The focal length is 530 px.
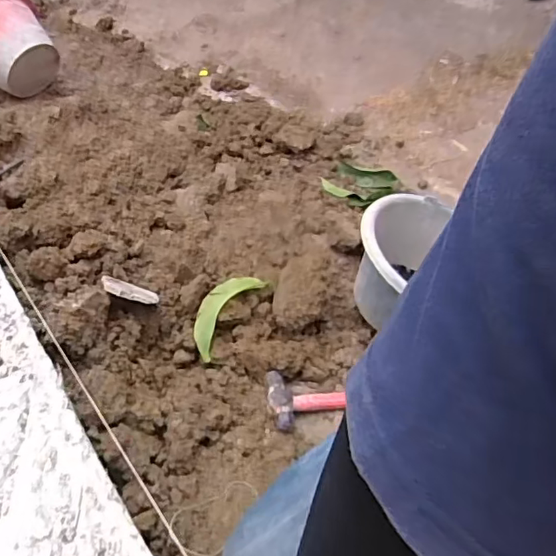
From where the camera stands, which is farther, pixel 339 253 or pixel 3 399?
pixel 339 253

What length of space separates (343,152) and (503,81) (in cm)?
50.8

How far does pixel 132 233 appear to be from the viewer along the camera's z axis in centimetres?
96.4

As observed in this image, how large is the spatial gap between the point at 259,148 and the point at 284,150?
0.207ft

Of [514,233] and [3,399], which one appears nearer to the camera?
[514,233]

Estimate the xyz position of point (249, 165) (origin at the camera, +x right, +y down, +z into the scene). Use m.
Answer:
(-0.074, -0.277, 1.259)

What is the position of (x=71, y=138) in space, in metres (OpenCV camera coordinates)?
(-0.498, -0.336, 1.202)

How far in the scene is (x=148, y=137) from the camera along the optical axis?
1296 mm

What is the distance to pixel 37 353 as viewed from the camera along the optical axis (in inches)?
24.09

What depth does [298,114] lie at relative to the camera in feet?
4.963

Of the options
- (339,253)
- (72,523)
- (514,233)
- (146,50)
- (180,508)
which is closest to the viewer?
(514,233)

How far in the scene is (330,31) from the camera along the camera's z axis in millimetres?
1766

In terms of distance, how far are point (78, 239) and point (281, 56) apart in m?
1.147

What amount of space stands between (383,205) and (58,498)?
628 mm

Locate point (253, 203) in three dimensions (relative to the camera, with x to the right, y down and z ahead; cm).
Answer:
(-5.8, -16.7, 114.0)

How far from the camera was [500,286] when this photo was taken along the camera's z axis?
17.6 centimetres

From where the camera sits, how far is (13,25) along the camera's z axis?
3.955 ft

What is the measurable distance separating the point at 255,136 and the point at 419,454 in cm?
123.9

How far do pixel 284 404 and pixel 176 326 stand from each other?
0.220 meters

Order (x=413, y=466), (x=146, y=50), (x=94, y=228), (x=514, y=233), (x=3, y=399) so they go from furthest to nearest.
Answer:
(x=146, y=50), (x=94, y=228), (x=3, y=399), (x=413, y=466), (x=514, y=233)

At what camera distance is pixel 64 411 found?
1.839 ft

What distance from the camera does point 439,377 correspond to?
19.6 centimetres
